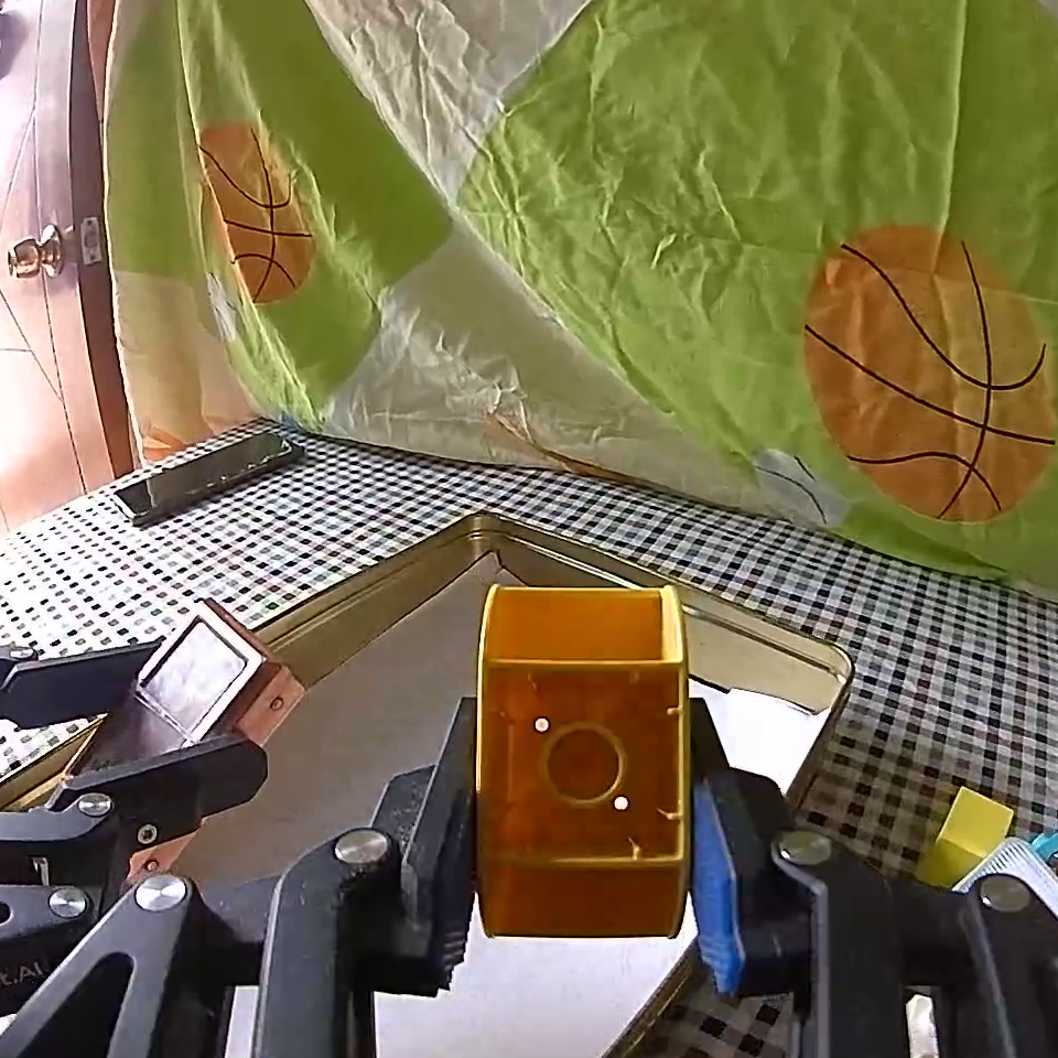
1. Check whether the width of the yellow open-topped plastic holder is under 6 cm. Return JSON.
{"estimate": true}
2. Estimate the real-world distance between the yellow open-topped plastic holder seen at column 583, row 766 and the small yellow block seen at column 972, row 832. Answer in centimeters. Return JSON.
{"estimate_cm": 18.1}
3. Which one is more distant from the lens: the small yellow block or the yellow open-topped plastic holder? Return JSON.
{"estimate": "small yellow block"}
